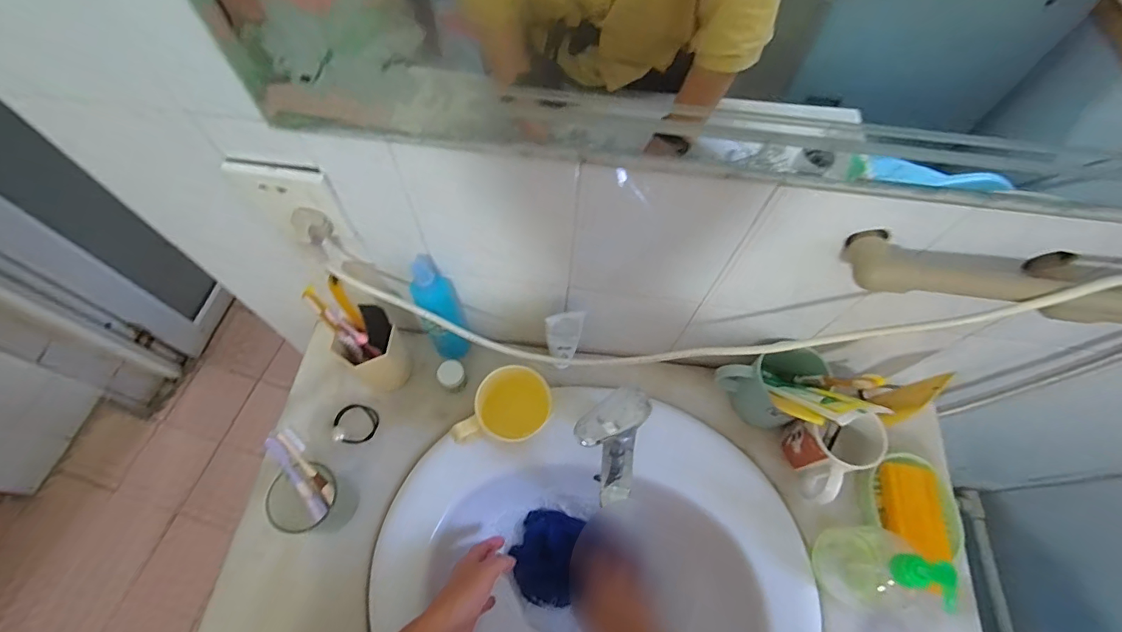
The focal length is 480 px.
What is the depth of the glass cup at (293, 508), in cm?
54.8
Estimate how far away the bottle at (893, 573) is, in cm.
50.3
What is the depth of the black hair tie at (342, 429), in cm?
62.5
